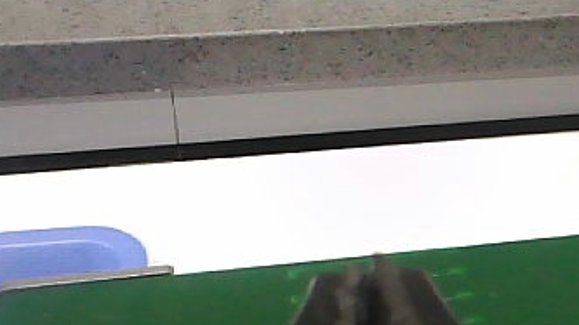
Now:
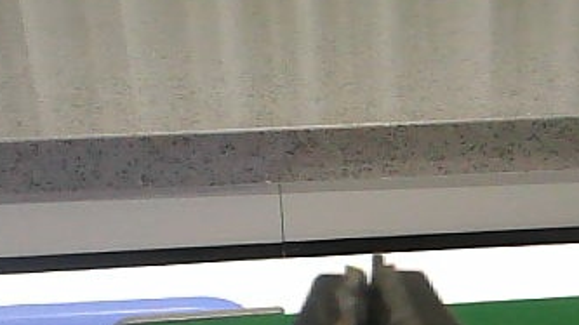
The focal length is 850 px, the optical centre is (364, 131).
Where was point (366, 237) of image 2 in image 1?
[259, 137]
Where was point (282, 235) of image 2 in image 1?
[176, 139]
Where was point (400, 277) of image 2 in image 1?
on the gripper
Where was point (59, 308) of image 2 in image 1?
out of view
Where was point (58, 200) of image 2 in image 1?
out of view
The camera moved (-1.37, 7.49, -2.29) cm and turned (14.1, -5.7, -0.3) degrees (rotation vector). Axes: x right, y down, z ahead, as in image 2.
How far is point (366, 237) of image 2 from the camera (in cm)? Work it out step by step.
Same point in image 1: (259, 137)
Lens distortion: small
With the camera's turn undone = (259, 137) rotated by (-14.1, 5.7, 0.3) degrees = (342, 350)
Disparity in y = 350 - 237 = 113 px
Pixels from centre = 350 - 131 = 219 px
Depth = (focal length * move down - pixels from centre * move ahead) / disparity = (850 * 7.49 - 219 * (-2.29)) / 113 = (6366.5 - (-501.51)) / 113 = 6868.01 / 113 = 60.8 cm
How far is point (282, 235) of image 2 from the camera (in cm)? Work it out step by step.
Same point in image 1: (176, 139)
Lens distortion: small
With the camera's turn undone = (176, 139) rotated by (-14.1, 5.7, 0.3) degrees = (258, 350)
Disparity in y = 350 - 235 = 115 px
Pixels from centre = 350 - 131 = 219 px
Depth = (focal length * move down - pixels from centre * move ahead) / disparity = (850 * 7.49 - 219 * (-2.29)) / 115 = (6366.5 - (-501.51)) / 115 = 6868.01 / 115 = 59.7 cm
